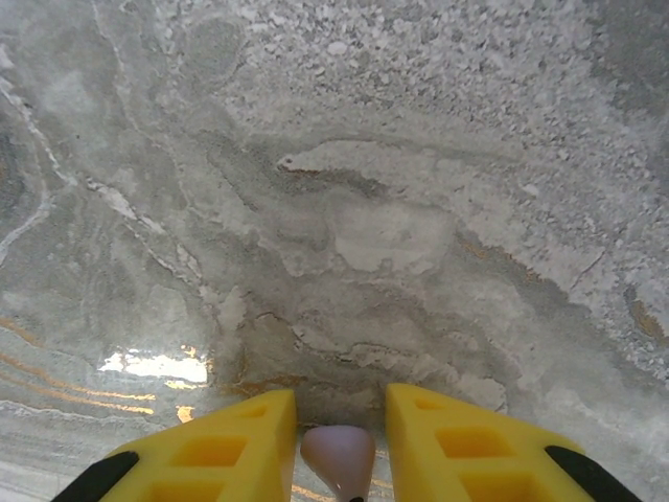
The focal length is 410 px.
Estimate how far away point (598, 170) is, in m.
0.08
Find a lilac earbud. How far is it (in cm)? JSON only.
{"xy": [338, 452], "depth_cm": 8.6}
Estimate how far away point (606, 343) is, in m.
0.09
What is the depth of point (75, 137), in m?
0.08
